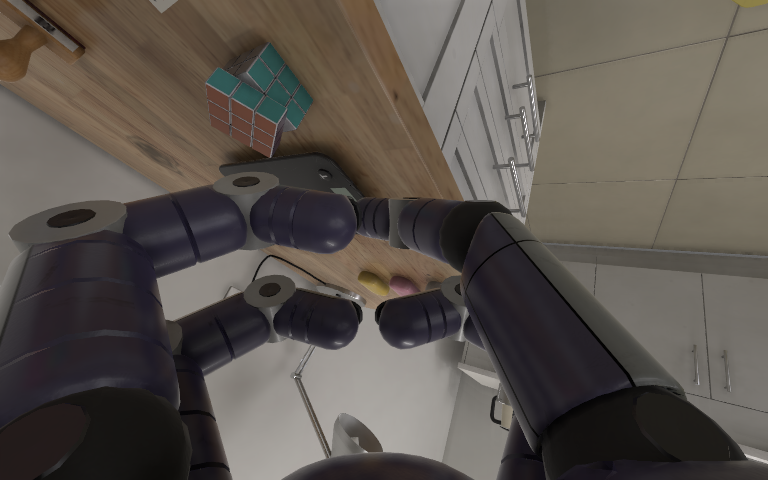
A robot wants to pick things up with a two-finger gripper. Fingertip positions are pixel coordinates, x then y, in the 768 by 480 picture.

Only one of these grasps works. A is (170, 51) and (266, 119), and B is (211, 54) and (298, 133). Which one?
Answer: B

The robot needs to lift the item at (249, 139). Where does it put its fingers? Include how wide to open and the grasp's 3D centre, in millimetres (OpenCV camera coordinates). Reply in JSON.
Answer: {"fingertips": [[211, 61], [303, 134]], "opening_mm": 87, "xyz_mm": [-105, -120, 268]}

